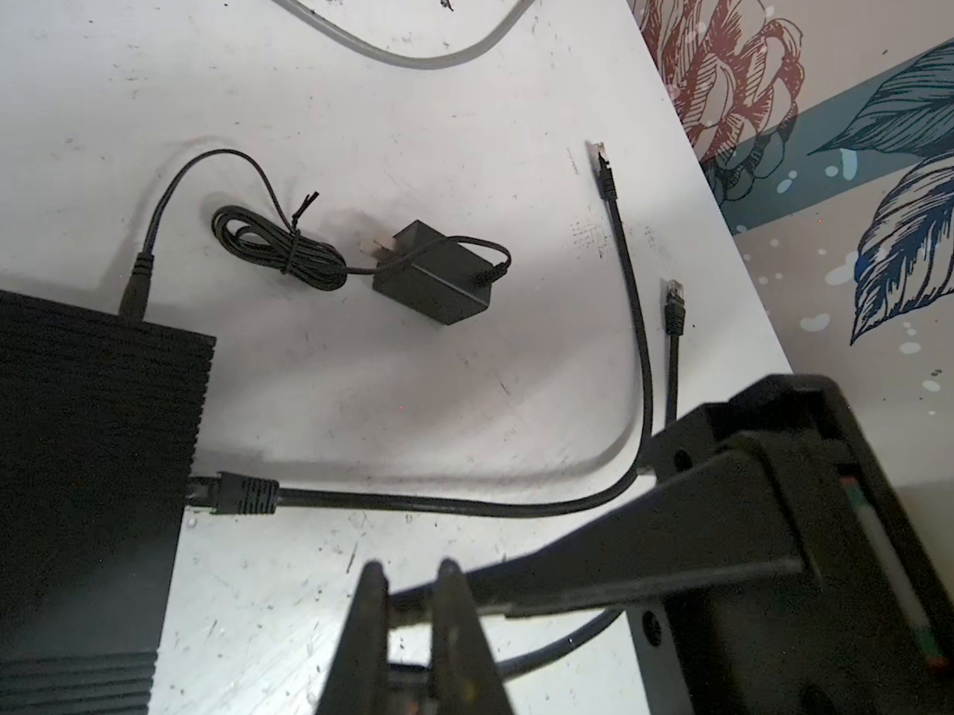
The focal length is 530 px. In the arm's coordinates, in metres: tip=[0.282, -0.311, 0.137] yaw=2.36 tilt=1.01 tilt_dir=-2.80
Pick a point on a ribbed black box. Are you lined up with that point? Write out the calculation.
Ribbed black box: at (17, 634)
Going straight down, the gripper lands at: (203, 557)
Offset right in the image: about -0.052 m
Offset up in the image: about -0.014 m
Image right, in the arm's axes = (cos(yaw), sin(yaw)) = (cos(2.36), sin(2.36)) = (-0.710, 0.704)
Image up, in the arm's axes = (-sin(yaw), cos(yaw)) = (-0.704, -0.710)
Move = offset right * image right + offset up * image up = -0.052 * (-0.710, 0.704) + (-0.014) * (-0.704, -0.710) = (0.047, -0.027) m
Goal = tip + move = (0.282, -0.311) + (0.047, -0.027) = (0.329, -0.338) m
Distance to move = sqrt(0.047^2 + (-0.027)^2) = 0.054 m
Lined up (within 0.02 m)? 0.054 >= 0.02, so no
